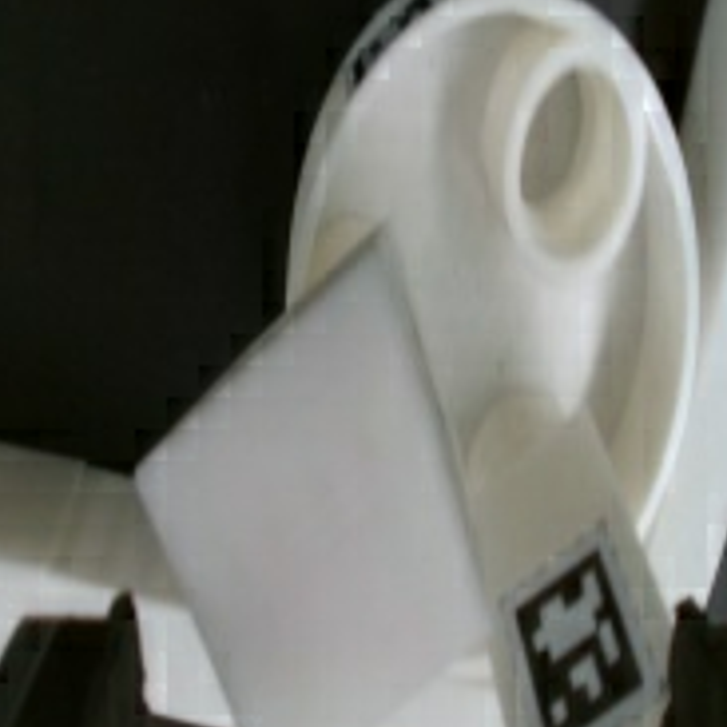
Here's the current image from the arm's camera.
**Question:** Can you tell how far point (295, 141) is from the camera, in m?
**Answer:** 0.165 m

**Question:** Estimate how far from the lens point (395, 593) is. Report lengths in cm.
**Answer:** 8.4 cm

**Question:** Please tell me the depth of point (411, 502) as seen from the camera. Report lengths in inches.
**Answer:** 3.2 in

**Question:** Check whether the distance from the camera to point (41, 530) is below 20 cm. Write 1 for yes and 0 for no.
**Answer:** 1

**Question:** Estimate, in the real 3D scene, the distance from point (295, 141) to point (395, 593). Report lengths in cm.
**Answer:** 9.8 cm

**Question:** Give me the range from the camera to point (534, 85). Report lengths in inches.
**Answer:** 5.3 in

